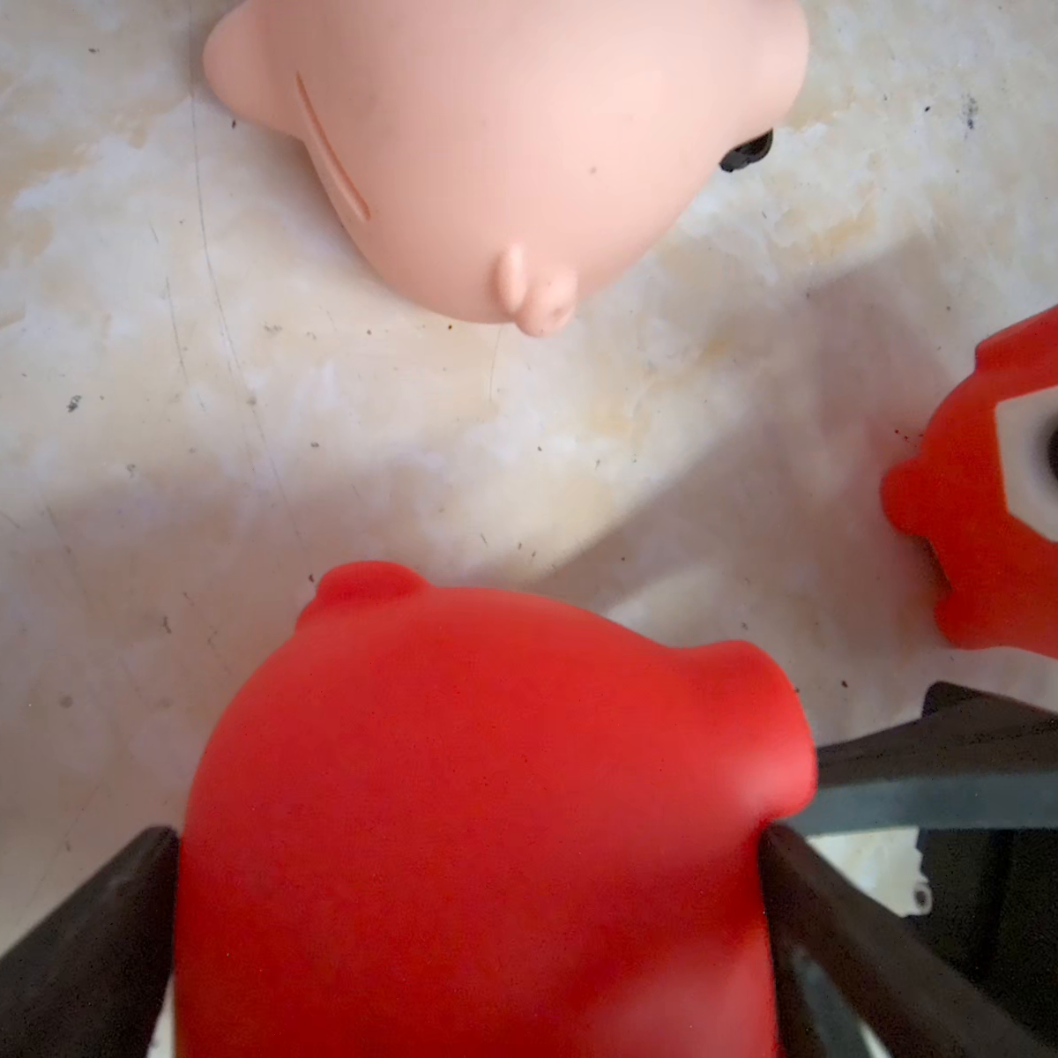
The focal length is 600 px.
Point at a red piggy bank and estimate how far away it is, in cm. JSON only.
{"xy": [491, 787], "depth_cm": 7.6}
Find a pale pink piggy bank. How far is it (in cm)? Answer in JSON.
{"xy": [515, 134], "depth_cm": 10.9}
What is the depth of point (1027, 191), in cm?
32.0
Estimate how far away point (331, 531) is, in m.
0.164
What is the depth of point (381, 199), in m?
0.126
